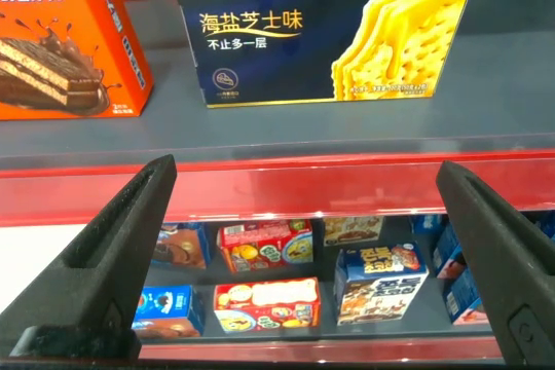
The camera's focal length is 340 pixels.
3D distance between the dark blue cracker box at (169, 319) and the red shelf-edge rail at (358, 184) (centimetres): 40.6
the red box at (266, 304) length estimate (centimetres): 16.4
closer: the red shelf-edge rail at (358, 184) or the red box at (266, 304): red shelf-edge rail
